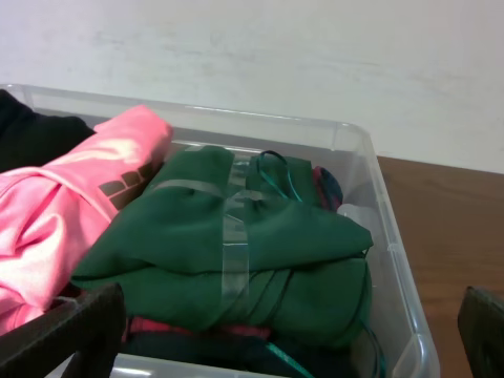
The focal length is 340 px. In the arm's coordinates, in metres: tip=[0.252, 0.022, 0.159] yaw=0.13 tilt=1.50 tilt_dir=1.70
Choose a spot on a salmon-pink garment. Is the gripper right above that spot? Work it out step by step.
Salmon-pink garment: pixel (36, 213)
Spot straight below the gripper: below the image
Offset right in the image: about -0.128 m
Offset up in the image: about 0.075 m
Image right, in the arm's axes = (cos(yaw), sin(yaw)) = (cos(0.13), sin(0.13)) = (0.992, 0.130)
Image up, in the arm's axes = (-sin(yaw), cos(yaw)) = (-0.130, 0.992)
Move = offset right * image right + offset up * image up = -0.128 * (0.992, 0.130) + 0.075 * (-0.130, 0.992) = (-0.137, 0.058) m
New position = tip + move = (0.252, 0.022) + (-0.137, 0.058) = (0.115, 0.080) m
Length of the move = sqrt((-0.137)^2 + 0.058^2) = 0.149 m
Lined up (within 0.02 m)? 0.149 >= 0.02, so no
